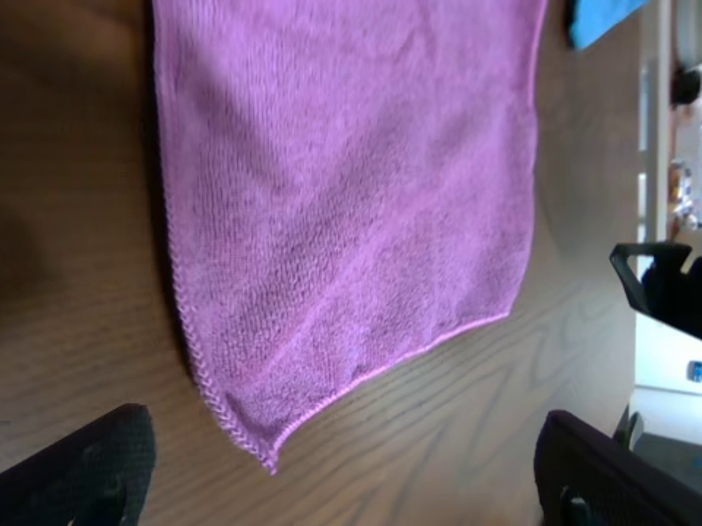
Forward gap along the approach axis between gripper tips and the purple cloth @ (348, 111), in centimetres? 13.8 cm
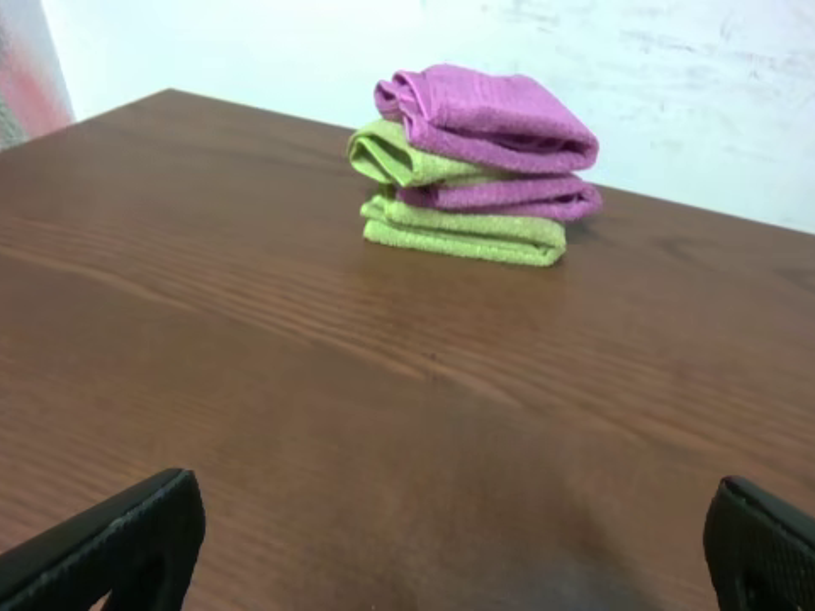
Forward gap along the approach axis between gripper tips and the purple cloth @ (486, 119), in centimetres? 33.9 cm
